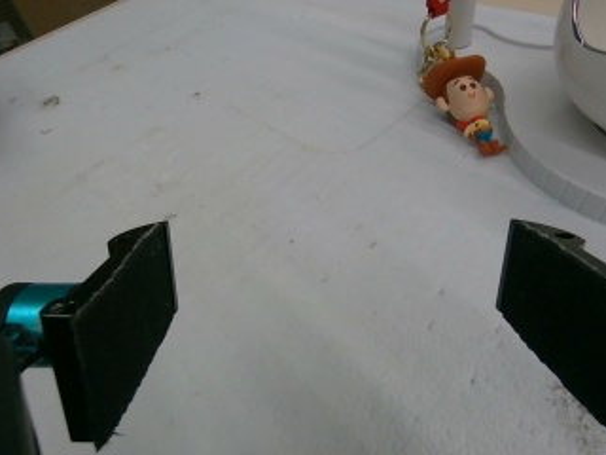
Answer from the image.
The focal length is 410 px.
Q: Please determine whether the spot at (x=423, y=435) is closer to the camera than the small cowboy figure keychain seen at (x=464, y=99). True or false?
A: true
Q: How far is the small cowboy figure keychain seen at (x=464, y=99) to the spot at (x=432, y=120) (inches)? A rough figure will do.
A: Just about 1 inch.
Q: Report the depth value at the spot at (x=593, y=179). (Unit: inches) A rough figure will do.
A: About 8 inches.
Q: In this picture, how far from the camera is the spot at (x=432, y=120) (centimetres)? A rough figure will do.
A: Its depth is about 27 centimetres.
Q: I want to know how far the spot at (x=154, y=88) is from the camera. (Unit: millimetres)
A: I'd say 371 millimetres.
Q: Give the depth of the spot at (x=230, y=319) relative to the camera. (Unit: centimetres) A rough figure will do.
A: 20 centimetres.
